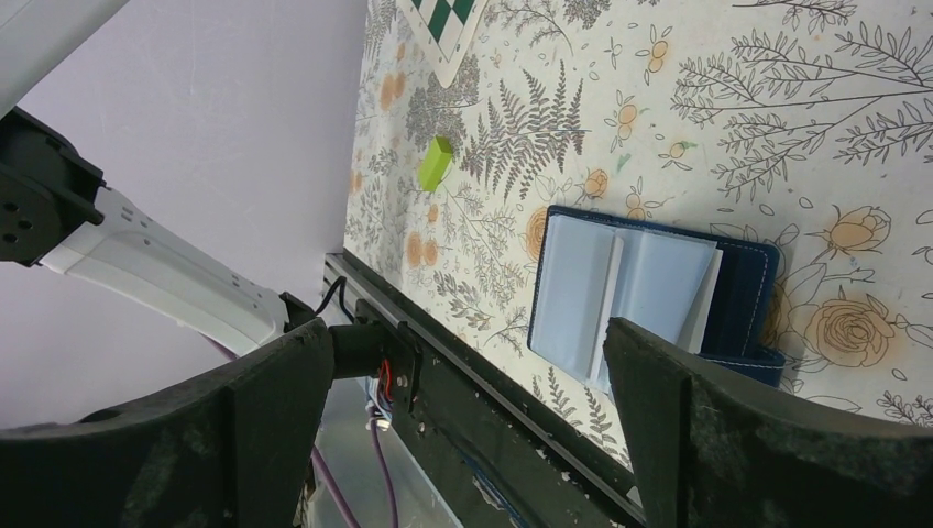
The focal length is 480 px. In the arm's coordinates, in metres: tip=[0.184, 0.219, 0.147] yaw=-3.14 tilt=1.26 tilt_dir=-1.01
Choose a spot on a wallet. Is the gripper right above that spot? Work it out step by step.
Wallet: pixel (669, 277)
Going straight down, the gripper lands at: (688, 319)
Error right in the picture ≈ -0.016 m
Error up in the picture ≈ 0.019 m
Picture right, in the arm's axes = (cos(yaw), sin(yaw)) = (cos(-3.14), sin(-3.14)) = (-1.000, -0.002)
Picture up, in the arm's axes = (-sin(yaw), cos(yaw)) = (0.002, -1.000)
Move = error right · picture right + error up · picture up = -0.016 · (-1.000, -0.002) + 0.019 · (0.002, -1.000) = (0.016, -0.019) m
New position = tip + move = (0.184, 0.219) + (0.016, -0.019) = (0.200, 0.200) m
Length of the move = √(0.016² + (-0.019)²) = 0.025 m
Lined up (within 0.02 m)? 0.025 ≥ 0.02, so no
